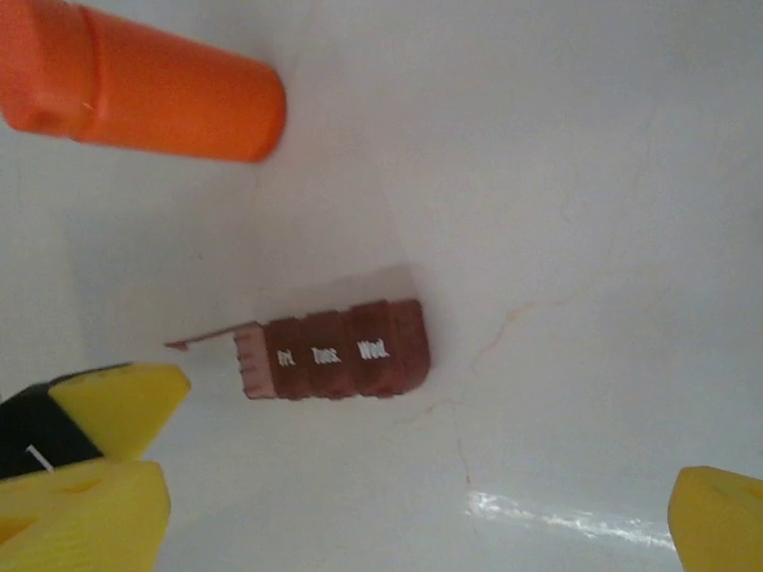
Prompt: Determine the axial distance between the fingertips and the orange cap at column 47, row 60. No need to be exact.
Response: 13 centimetres.

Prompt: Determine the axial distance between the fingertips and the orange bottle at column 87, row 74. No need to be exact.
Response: 13 centimetres.

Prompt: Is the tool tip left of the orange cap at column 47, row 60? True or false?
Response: False.

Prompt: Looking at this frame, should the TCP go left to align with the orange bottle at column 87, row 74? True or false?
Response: True.

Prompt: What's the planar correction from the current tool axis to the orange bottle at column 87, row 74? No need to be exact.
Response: 12 centimetres to the left, then 7 centimetres up.

